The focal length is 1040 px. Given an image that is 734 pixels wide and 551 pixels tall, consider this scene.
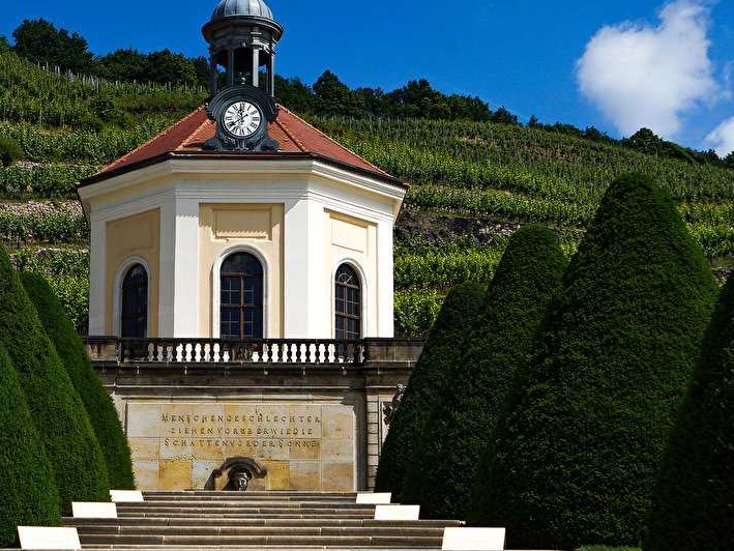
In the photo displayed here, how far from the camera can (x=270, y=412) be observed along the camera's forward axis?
25105 mm

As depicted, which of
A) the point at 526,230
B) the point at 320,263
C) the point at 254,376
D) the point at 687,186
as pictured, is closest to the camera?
the point at 526,230

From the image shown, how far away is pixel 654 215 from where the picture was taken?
12.8 meters

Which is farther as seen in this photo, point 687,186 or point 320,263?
point 687,186

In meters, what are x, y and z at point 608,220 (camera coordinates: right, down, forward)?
(2.82, -0.64, 12.90)

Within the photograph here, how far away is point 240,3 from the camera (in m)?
32.3

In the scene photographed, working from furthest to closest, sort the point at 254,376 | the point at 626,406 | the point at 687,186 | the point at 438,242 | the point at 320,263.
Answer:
the point at 687,186
the point at 438,242
the point at 320,263
the point at 254,376
the point at 626,406

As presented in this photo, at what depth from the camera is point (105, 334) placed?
2898 cm

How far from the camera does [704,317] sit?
1244cm

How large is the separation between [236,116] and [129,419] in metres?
10.4

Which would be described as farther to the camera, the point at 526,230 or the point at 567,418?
the point at 526,230

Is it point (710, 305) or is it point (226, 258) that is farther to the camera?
point (226, 258)

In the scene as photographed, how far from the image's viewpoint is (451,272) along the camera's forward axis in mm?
51614

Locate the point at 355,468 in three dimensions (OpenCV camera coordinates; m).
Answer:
(-0.31, 4.71, 25.26)

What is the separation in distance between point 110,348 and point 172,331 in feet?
13.1

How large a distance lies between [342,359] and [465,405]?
1124 cm

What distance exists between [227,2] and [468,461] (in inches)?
834

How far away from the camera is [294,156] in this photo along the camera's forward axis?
29.4 meters

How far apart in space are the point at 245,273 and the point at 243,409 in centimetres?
567

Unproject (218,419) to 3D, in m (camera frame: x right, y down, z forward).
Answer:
(-3.60, 3.50, 24.80)

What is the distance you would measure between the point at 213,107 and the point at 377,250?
6.54m

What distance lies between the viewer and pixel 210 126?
32817 millimetres

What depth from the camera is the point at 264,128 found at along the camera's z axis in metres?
30.6
